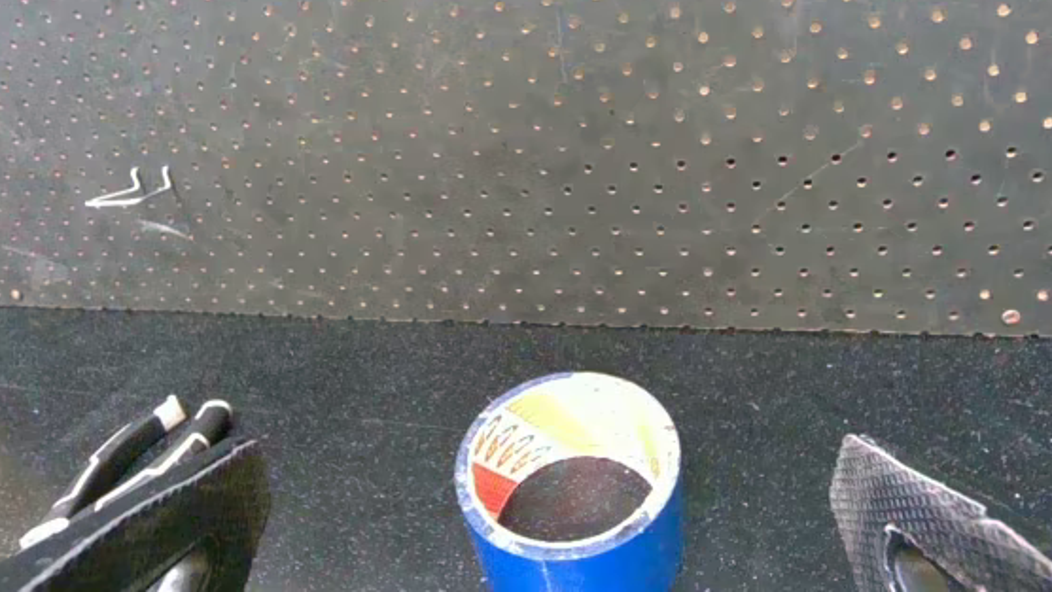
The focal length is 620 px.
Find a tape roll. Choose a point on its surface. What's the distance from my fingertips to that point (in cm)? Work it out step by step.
Where the fingertips would meet: pixel (553, 448), depth: about 9.9 cm
Tape roll: pixel (568, 452), depth: about 29.2 cm
Forward = object depth - fingertip depth = 29.2 - 9.9 = 19.3 cm
Right of the fingertips: about 0.8 cm
Down from the fingertips: about 6.2 cm
Straight-line distance = sqrt(forward^2 + right^2 + down^2) = sqrt(19.3^2 + 0.8^2 + 6.2^2) = 20.3 cm
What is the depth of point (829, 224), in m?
0.330
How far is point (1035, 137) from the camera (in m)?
0.287
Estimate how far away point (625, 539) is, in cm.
20.3
